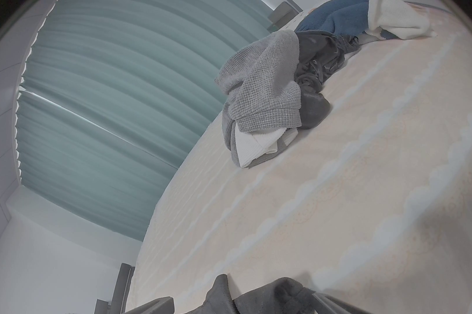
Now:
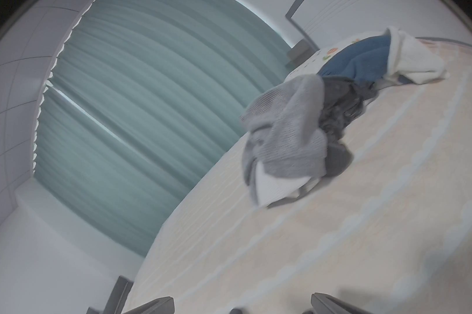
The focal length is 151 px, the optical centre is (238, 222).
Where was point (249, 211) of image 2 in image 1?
[232, 174]
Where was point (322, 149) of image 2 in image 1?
[296, 98]
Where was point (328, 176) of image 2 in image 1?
[306, 127]
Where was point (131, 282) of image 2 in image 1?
[133, 267]
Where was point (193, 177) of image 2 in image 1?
[182, 154]
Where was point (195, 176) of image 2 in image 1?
[184, 153]
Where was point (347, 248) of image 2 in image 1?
[326, 194]
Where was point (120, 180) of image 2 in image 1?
[107, 167]
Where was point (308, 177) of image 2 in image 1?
[283, 129]
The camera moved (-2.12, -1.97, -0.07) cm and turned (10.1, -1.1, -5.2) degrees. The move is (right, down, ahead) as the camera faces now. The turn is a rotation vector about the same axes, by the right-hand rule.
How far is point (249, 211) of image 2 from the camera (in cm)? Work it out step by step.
Same point in image 1: (232, 174)
Lens distortion: small
Without the rotation = (232, 174) rotated by (-10.1, 1.1, 5.2) degrees = (238, 202)
Parallax in x = 238 - 249 = -11 px
Pixels from centre = 238 - 238 = 0 px
Depth = (focal length × move right - pixels from centre × move ahead) / parallax = (151 × (-2.12) - 0 × (-0.07)) / (-11) = (-320.12 - 0) / (-11) = -320.12 / (-11) = 29.1 cm
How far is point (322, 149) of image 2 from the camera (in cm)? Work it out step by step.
Same point in image 1: (296, 98)
Lens distortion: too large to triangulate
Depth ≈ 15.5 cm
